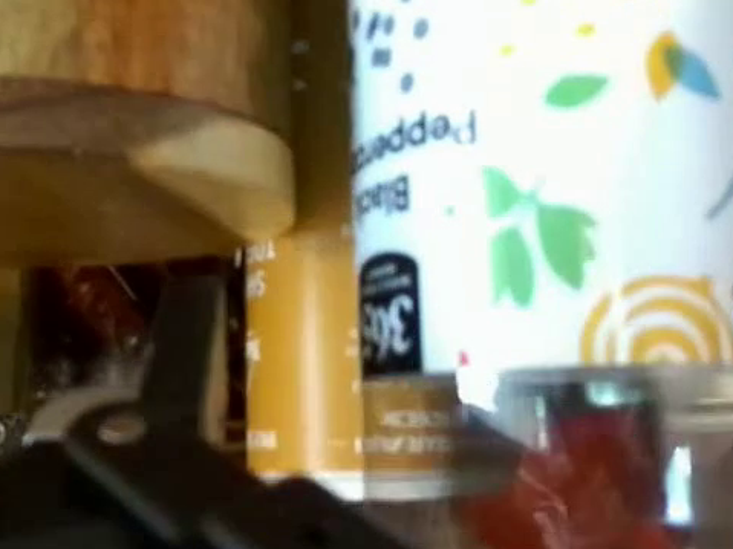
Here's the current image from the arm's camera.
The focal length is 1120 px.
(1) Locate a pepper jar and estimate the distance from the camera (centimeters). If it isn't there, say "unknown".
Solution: x=583, y=118, 14 cm
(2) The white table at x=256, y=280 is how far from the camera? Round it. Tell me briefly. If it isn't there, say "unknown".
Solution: unknown
